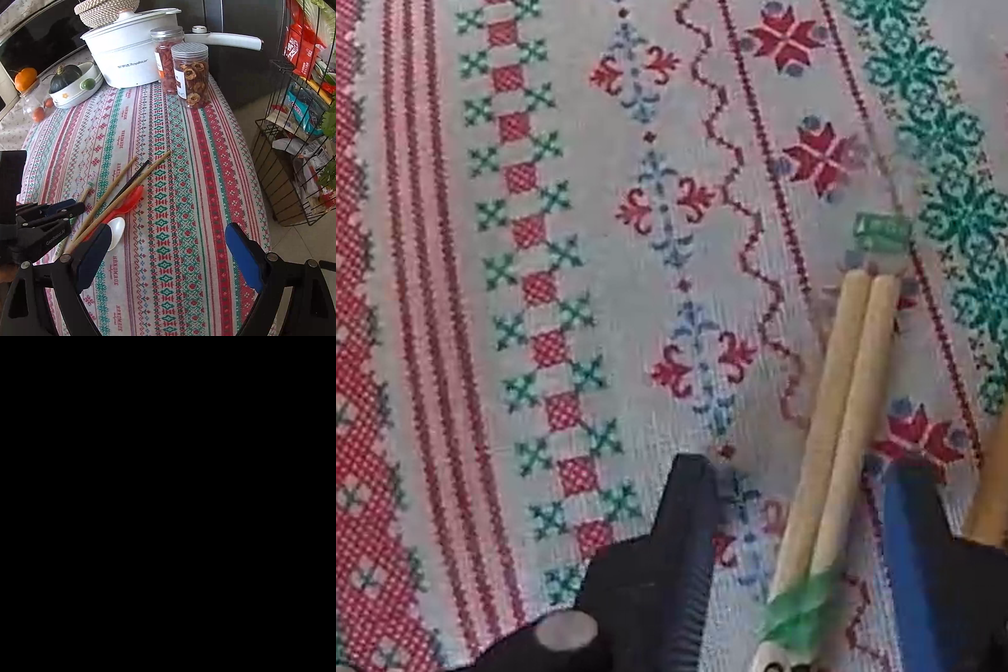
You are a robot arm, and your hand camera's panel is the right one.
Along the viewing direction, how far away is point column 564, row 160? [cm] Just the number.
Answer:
14.3
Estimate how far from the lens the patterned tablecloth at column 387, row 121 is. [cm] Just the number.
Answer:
14.5
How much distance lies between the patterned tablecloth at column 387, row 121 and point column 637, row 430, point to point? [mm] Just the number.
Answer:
78
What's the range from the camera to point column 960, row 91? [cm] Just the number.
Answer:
14.4
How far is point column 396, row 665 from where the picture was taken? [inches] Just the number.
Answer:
4.8
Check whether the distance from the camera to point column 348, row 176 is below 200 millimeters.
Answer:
yes
